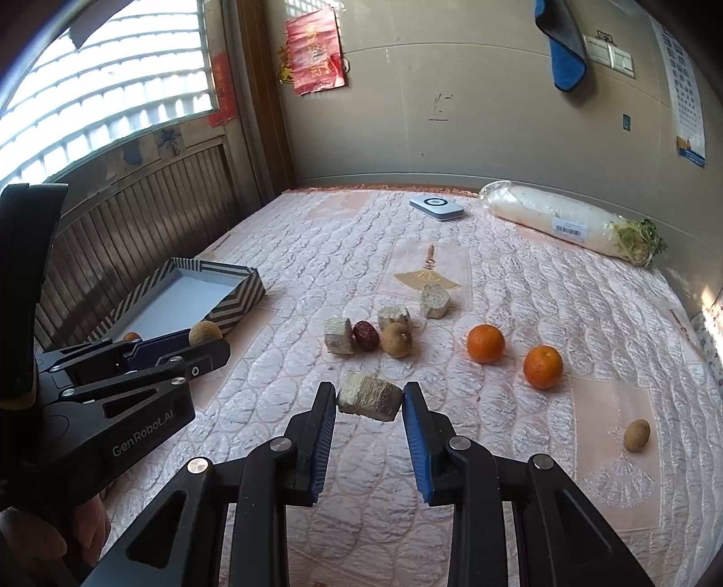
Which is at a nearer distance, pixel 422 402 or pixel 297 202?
pixel 422 402

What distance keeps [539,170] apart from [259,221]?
2.372ft

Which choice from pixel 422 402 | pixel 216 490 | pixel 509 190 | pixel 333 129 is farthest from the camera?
pixel 333 129

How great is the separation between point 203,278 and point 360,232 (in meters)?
0.248

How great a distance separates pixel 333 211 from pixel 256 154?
42.2cm

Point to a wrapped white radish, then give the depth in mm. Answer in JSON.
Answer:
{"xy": [561, 224], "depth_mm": 321}

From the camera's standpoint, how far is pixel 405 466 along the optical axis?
16.1 cm

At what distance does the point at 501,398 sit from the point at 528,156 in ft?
2.306

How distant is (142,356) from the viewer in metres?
0.127

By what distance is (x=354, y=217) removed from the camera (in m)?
0.459

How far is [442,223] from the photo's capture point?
1.352 ft

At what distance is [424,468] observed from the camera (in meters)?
0.071

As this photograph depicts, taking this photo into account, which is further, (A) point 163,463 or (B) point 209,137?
(B) point 209,137

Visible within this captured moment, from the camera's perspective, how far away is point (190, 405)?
0.099 metres

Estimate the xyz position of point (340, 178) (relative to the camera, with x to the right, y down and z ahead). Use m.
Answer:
(-0.070, -0.440, 0.776)

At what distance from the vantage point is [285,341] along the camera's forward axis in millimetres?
256

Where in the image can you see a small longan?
[636,435]

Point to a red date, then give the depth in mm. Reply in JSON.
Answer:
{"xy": [366, 335], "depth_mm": 234}

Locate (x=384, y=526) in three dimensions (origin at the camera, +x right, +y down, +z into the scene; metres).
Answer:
(0.012, 0.123, 0.133)

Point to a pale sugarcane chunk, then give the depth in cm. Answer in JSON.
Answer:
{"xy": [369, 395], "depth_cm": 10.7}

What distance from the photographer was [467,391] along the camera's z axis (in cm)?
19.7
